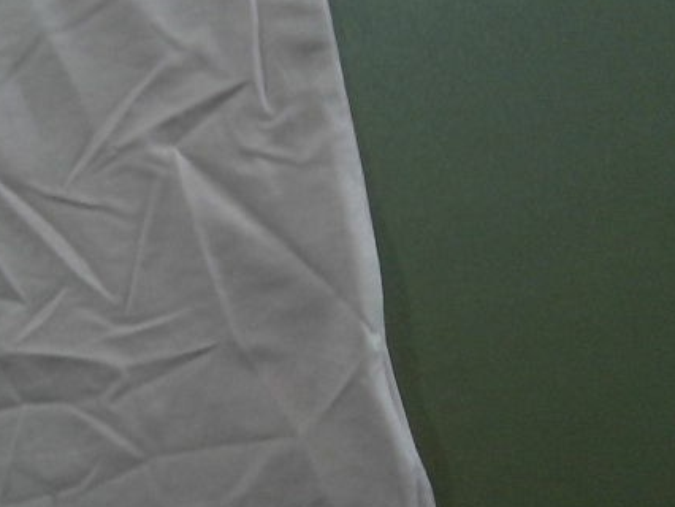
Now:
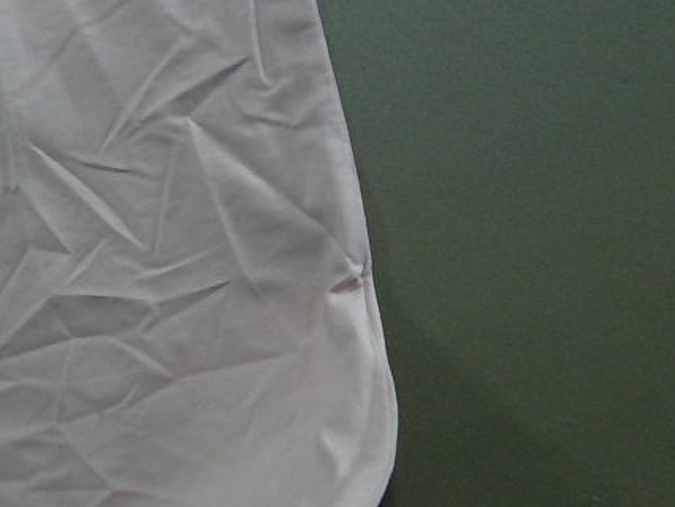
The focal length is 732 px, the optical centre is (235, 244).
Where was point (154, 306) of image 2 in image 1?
[124, 371]
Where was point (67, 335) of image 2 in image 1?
[16, 400]
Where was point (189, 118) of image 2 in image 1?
[175, 148]
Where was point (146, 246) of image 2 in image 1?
[117, 298]
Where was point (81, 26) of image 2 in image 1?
[49, 31]
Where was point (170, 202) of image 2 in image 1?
[148, 246]
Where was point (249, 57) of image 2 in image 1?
[249, 80]
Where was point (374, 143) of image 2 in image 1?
[394, 189]
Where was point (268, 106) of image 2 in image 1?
[270, 139]
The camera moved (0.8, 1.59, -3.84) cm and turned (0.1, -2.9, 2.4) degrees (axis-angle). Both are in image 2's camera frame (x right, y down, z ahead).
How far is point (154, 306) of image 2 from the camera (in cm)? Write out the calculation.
In image 1: (124, 371)
Lens distortion: small
Without the rotation = (124, 371) rotated by (-0.1, 2.9, -2.4) degrees = (167, 375)
Shift in y = 375 - 306 = 69 px
Pixels from centre = 375 - 244 = 131 px
Depth = (focal length * move down - pixels from centre * move ahead) / shift = (732 * 1.59 - 131 * (-3.84)) / 69 = (1163.88 - (-503.04)) / 69 = 1666.92 / 69 = 24.2 cm
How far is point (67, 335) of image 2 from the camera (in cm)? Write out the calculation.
In image 1: (16, 400)
Lens distortion: small
Without the rotation = (16, 400) rotated by (-0.1, 2.9, -2.4) degrees = (62, 407)
Shift in y = 407 - 335 = 72 px
Pixels from centre = 407 - 244 = 163 px
Depth = (focal length * move down - pixels from centre * move ahead) / shift = (732 * 1.59 - 163 * (-3.84)) / 72 = (1163.88 - (-625.92)) / 72 = 1789.8 / 72 = 24.9 cm
